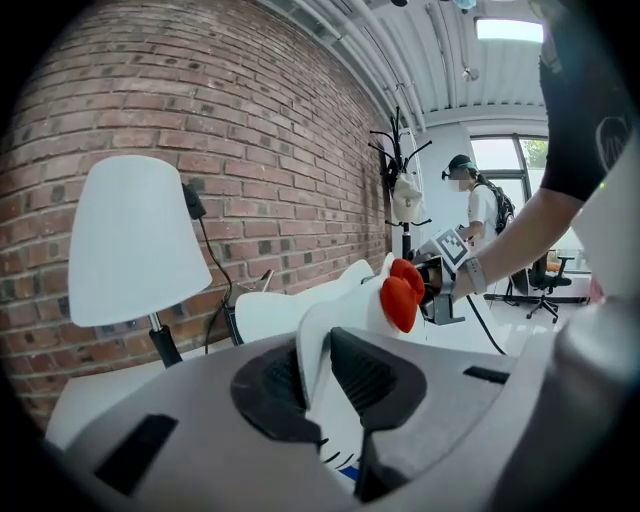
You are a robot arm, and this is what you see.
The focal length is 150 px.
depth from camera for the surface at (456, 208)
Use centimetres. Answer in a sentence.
From the lens, the surface at (456, 208) is about 169.6 cm away.
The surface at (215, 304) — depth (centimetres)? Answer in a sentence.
The surface at (215, 304) is at a depth of 33.9 cm.
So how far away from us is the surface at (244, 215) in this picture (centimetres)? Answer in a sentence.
Measured from the camera, the surface at (244, 215) is 39.3 cm away.
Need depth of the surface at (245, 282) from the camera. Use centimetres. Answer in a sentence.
The distance between the lens and the surface at (245, 282) is 40.5 cm.
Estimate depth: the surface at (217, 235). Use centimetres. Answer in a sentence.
From where the picture was taken, the surface at (217, 235) is about 34.2 cm away.
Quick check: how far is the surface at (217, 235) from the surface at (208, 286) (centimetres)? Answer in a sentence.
The surface at (217, 235) and the surface at (208, 286) are 13.2 cm apart.
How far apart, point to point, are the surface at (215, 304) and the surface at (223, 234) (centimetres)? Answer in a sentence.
Taking depth into account, the surface at (215, 304) and the surface at (223, 234) are 18.6 cm apart.
